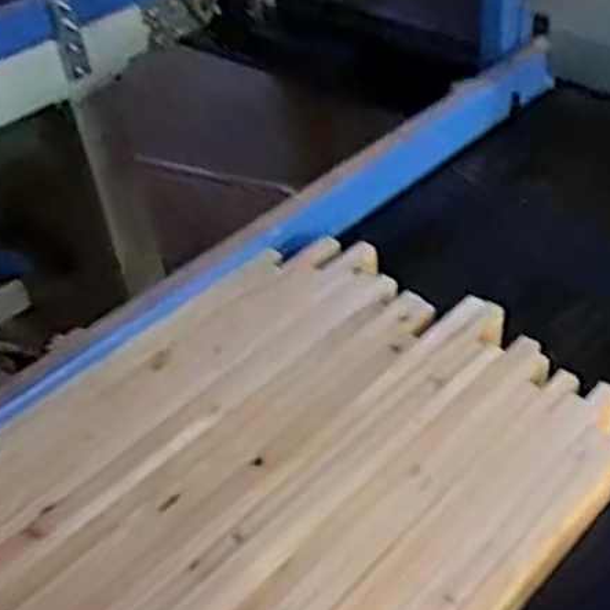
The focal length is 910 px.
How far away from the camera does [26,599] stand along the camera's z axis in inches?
26.03

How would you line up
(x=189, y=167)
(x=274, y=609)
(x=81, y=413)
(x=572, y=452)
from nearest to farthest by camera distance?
(x=274, y=609) < (x=572, y=452) < (x=81, y=413) < (x=189, y=167)

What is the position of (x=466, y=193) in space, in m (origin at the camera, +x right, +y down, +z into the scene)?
(0.194, -0.131, 1.107)

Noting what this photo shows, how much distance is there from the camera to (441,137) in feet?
3.798

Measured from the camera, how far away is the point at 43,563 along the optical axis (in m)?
0.686

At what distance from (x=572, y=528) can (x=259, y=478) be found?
0.826 feet

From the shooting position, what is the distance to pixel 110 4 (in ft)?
5.698

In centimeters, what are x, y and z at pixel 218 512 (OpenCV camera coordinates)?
(-6.8, 16.3, 70.8)

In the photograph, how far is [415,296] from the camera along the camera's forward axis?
91.1 cm

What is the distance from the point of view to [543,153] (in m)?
1.154

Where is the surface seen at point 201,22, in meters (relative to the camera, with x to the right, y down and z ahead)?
(-0.185, -0.517, 1.833)

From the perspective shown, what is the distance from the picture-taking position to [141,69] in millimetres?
1780

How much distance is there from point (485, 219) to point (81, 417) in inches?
20.07

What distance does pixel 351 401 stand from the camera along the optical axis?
2.592 feet

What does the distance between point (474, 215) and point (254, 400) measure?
1.300 ft

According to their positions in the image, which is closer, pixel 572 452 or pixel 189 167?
pixel 572 452

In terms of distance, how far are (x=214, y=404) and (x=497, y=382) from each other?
9.86 inches

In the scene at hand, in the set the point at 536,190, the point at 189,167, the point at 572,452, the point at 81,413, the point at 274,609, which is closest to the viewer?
the point at 274,609

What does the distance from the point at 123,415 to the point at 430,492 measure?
278 millimetres

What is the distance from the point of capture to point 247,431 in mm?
771

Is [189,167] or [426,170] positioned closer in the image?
[426,170]

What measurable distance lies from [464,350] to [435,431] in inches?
4.26

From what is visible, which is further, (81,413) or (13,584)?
(81,413)
